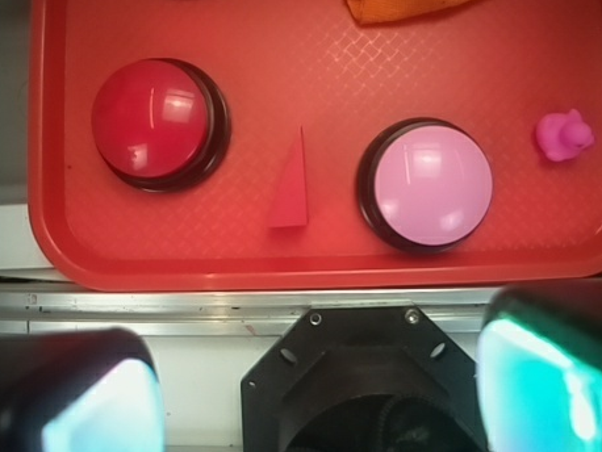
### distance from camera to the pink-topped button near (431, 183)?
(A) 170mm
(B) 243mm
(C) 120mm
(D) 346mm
B

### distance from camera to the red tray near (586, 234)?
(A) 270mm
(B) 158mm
A

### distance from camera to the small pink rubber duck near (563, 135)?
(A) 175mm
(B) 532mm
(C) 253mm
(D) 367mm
C

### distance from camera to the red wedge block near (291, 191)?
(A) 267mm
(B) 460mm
A

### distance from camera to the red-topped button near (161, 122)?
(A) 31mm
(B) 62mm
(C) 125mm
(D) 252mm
D

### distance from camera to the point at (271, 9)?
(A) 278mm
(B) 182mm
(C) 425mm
A

